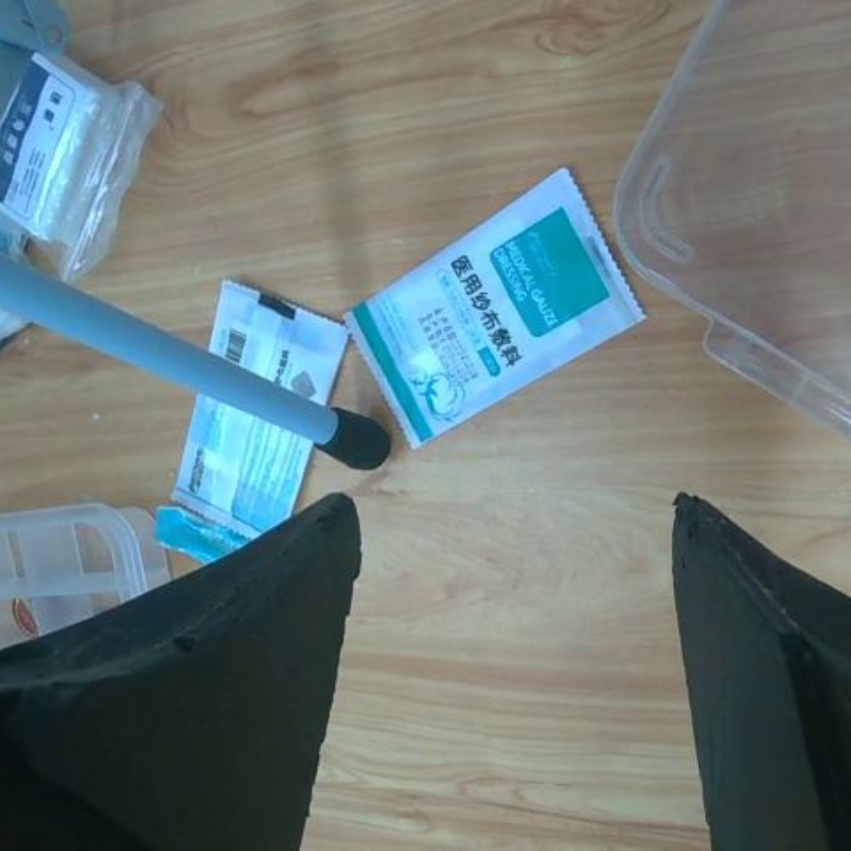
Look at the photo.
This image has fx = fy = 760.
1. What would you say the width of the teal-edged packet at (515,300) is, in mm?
57 mm
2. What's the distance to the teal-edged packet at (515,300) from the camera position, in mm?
It's 275 mm away.
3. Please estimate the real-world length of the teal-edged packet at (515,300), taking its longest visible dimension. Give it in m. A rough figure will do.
It's 0.10 m long.
